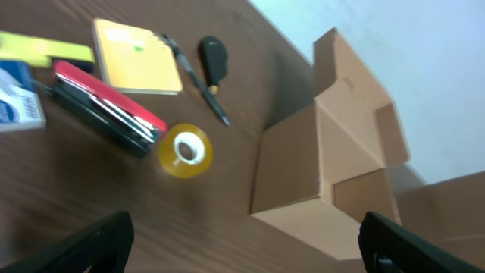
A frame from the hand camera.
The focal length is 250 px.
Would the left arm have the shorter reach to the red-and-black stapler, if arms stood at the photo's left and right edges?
yes
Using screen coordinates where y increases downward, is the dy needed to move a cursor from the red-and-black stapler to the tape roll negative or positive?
positive
